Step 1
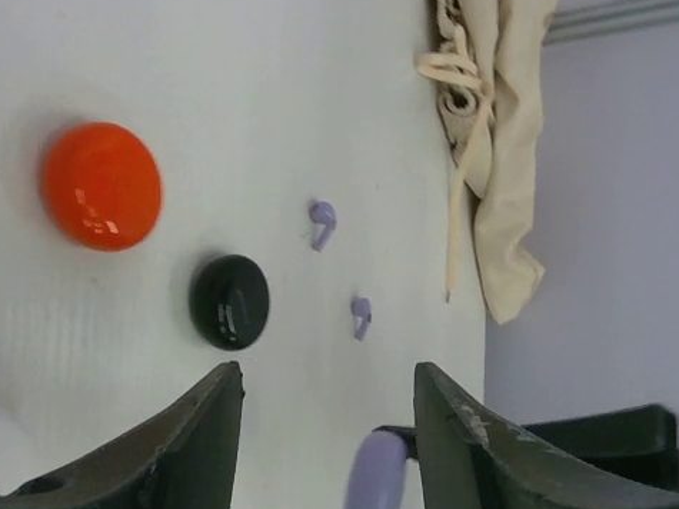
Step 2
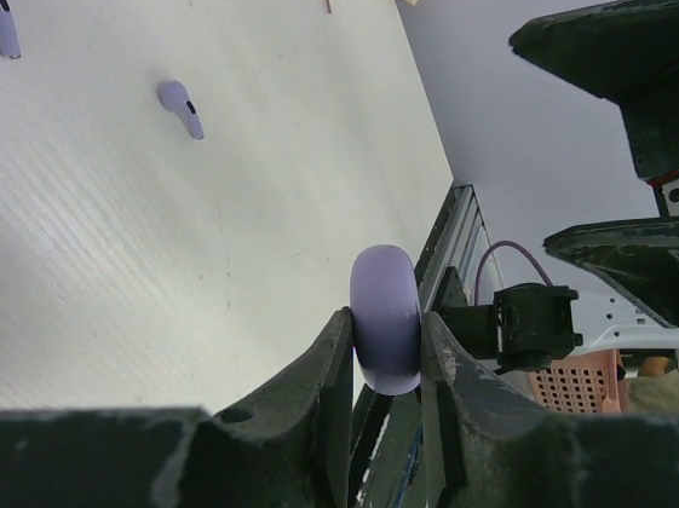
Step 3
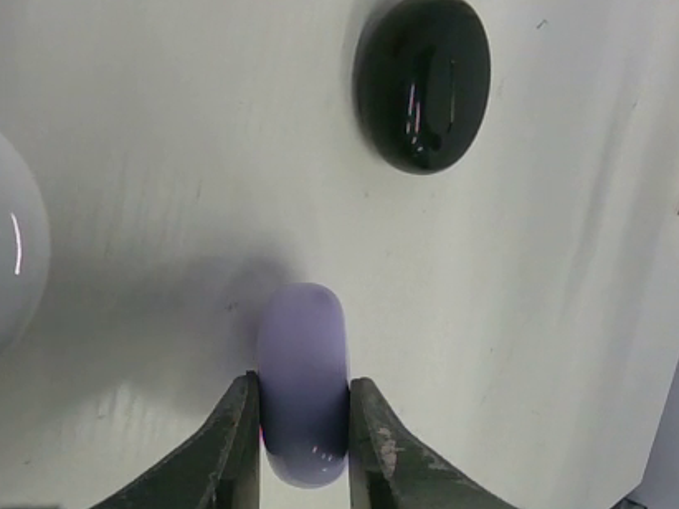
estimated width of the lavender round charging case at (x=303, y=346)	1.9cm
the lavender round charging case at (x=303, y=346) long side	4.6cm
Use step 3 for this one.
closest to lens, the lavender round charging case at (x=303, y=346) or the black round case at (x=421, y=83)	the lavender round charging case
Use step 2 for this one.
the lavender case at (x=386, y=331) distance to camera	13.4cm
